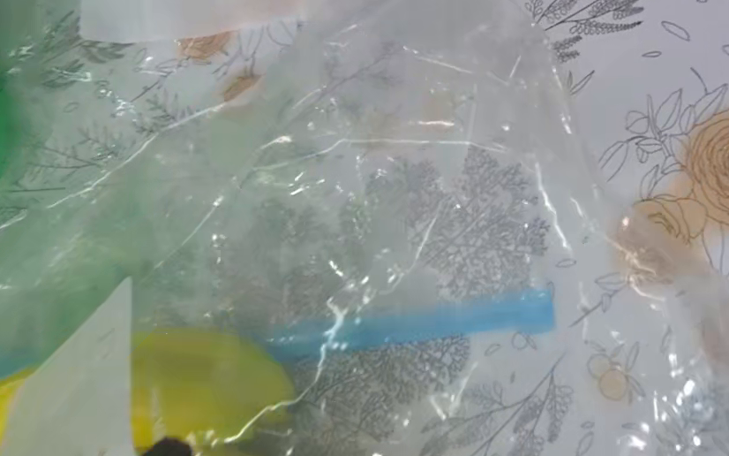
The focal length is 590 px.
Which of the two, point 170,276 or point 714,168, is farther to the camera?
point 170,276

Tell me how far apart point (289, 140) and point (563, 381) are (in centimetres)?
14.6

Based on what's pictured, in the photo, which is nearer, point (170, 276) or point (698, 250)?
point (698, 250)

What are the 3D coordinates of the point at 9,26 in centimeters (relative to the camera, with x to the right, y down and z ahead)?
(-17.7, -9.8, 32.7)

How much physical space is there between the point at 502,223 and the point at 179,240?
141 mm

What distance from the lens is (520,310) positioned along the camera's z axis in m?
0.226

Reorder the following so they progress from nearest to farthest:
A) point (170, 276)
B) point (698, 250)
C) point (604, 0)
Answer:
point (698, 250)
point (604, 0)
point (170, 276)

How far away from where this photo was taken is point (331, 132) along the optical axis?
26.1 cm

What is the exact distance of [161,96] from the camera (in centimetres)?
29.2

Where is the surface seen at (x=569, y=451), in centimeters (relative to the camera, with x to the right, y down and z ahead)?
(7.4, 7.3, 21.5)

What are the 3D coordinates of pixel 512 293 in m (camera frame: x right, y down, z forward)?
(0.058, 0.023, 0.228)

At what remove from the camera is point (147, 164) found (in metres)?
0.290

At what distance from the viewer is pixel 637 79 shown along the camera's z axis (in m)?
0.220

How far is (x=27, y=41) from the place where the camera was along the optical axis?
0.323 m

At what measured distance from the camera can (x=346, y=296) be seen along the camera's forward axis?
0.250 meters

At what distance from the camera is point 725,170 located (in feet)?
0.672

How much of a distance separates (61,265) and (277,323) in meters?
0.108

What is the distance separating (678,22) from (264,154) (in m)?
0.184

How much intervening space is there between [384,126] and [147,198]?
0.112 metres

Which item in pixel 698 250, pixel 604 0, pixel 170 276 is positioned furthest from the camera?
pixel 170 276

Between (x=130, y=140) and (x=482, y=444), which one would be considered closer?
(x=482, y=444)

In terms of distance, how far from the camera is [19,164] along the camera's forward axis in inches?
12.35

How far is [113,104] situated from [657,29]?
0.250 meters
